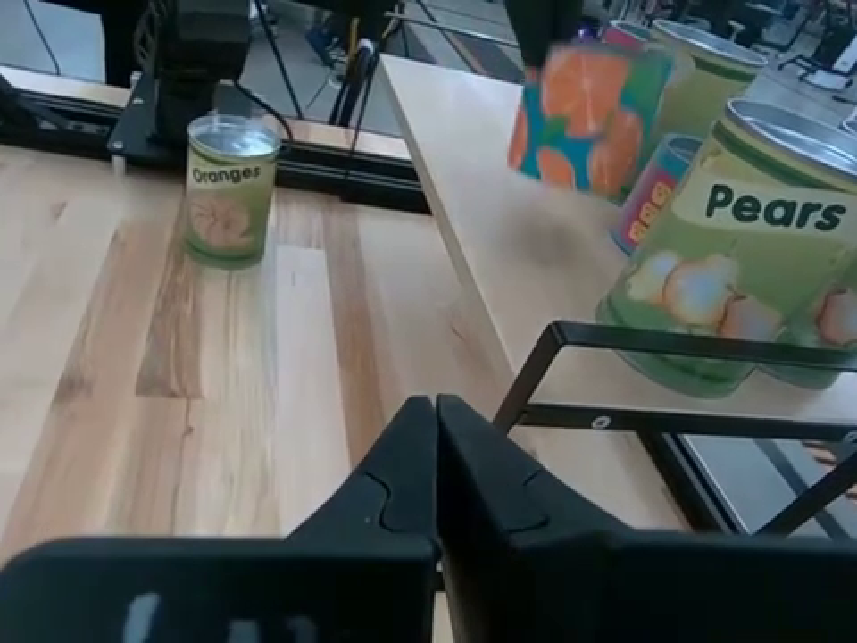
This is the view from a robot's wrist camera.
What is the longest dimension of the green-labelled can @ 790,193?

0.092 metres

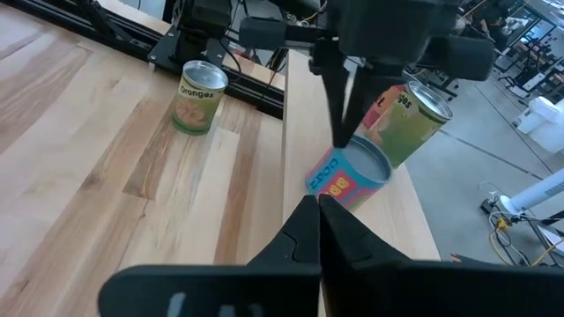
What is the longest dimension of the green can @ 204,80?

0.117 metres

